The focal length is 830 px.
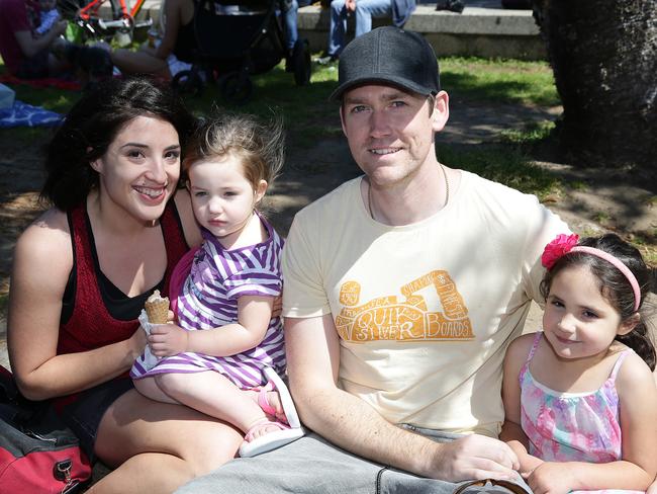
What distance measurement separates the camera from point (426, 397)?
2527 millimetres

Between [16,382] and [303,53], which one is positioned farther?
[303,53]

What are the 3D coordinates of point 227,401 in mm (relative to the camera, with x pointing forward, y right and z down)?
(2650, -321, 492)

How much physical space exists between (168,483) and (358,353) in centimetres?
70

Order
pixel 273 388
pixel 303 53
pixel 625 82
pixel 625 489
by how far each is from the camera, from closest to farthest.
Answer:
pixel 625 489 < pixel 273 388 < pixel 625 82 < pixel 303 53

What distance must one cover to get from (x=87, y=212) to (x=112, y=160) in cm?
22

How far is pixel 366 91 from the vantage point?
2543 mm

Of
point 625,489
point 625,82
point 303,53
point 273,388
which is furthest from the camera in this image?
point 303,53

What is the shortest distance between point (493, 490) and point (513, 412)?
1.44 ft

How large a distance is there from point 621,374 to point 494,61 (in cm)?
872

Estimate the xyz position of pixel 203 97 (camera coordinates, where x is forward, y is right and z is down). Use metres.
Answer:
(9.09, -1.37, -1.63)

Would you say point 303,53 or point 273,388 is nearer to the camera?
point 273,388

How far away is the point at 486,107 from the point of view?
333 inches

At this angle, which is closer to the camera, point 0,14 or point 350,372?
point 350,372

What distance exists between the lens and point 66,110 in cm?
891

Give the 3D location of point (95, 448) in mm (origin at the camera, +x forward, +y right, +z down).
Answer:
(2812, -790, 683)

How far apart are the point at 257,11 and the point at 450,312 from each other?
6990 millimetres

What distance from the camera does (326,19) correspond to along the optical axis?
11.4 meters

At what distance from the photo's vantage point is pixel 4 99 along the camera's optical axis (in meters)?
8.23

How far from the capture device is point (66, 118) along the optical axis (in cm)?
282

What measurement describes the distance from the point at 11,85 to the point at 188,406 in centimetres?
834

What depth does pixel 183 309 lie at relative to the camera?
2.85 m

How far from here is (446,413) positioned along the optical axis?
2.52m
